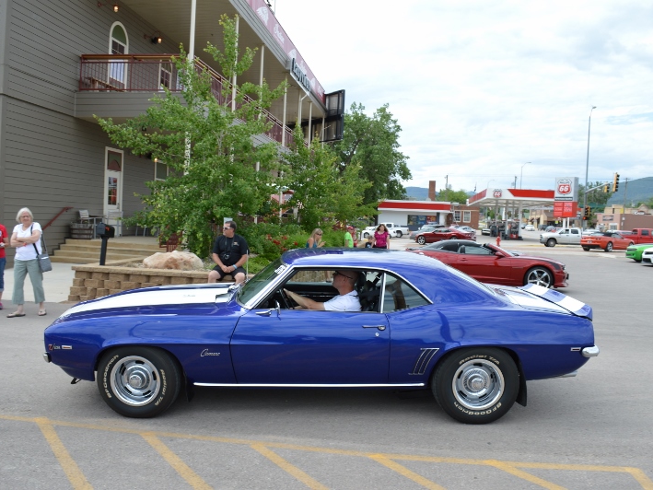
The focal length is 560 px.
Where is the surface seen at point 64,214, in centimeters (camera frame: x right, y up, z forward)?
(-743, 88, 1561)

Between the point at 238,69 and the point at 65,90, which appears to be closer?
the point at 238,69

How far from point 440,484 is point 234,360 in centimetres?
184

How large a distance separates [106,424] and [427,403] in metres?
2.84

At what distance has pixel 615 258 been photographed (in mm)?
30897

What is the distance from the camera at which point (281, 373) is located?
4.56 m

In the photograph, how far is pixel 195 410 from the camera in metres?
4.83

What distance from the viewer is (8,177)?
44.5ft

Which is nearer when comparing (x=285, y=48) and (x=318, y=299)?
(x=318, y=299)

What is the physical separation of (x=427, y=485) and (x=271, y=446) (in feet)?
3.92

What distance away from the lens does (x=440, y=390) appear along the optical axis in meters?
4.64

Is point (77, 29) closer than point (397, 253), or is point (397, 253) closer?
point (397, 253)

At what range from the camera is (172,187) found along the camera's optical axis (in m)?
12.1

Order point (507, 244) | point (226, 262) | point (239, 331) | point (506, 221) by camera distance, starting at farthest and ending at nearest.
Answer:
point (506, 221) → point (507, 244) → point (226, 262) → point (239, 331)

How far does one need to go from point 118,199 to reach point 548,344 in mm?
16510

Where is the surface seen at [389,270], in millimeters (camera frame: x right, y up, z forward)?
(549, -222, 4889)

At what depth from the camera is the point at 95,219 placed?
16.7m

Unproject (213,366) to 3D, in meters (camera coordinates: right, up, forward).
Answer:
(-0.93, -0.99, 4.53)

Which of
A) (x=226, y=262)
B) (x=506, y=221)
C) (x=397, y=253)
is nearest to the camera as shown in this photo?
(x=397, y=253)

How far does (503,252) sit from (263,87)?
24.0ft

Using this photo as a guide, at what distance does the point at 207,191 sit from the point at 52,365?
6023 millimetres

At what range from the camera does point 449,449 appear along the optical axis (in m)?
4.21

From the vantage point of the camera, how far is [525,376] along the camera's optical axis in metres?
4.75
